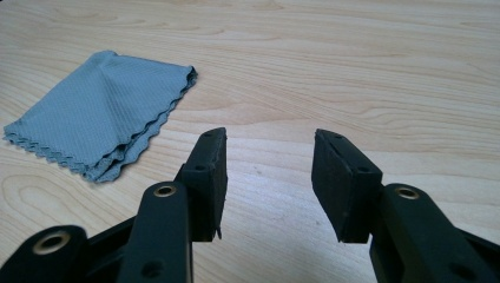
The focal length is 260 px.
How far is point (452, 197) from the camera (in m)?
0.14
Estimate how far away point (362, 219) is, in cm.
7.4
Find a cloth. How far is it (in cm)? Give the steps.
Location: (100, 111)
Endpoints: (50, 161), (168, 64)
Size in pixels = sqrt((168 - 50)^2 + (161 - 64)^2) = 153 px
Physical size: about 12.4 cm
Depth = focal length * physical size / size in pixels = 260 * 12.4 / 153 = 21.1 cm
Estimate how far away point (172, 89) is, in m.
0.22
